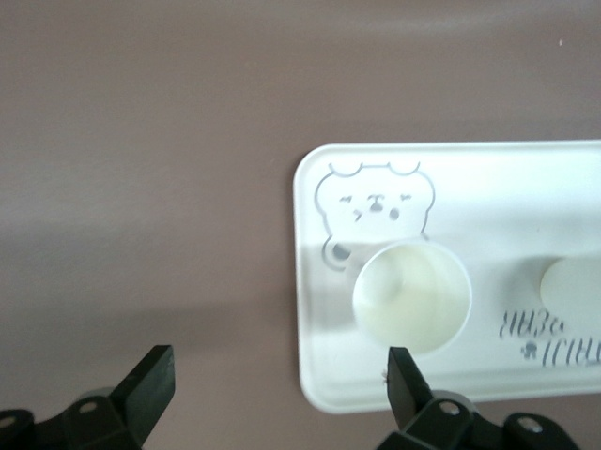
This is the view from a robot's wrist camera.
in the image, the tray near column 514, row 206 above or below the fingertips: above
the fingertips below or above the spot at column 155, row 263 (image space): below
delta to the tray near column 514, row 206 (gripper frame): right by 7.7 inches, up by 2.7 inches, forward by 6.3 inches
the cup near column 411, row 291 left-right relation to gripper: right
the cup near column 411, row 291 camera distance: 12.2 inches
